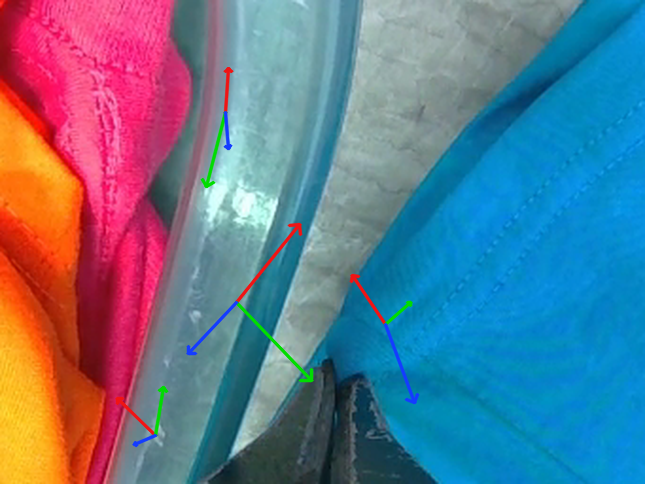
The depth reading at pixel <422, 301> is 158 millimetres.
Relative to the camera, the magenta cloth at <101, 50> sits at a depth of 134 millimetres.
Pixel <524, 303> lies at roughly 159 millimetres from the camera.
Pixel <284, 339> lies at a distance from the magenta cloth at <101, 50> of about 79 millimetres.
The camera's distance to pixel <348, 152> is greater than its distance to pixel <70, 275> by 26 millimetres.
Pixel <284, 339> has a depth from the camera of 180 millimetres.
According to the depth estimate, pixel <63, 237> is 135 millimetres from the camera.
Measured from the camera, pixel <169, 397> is 139 millimetres away.
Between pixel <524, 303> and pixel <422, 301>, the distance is 23 millimetres.
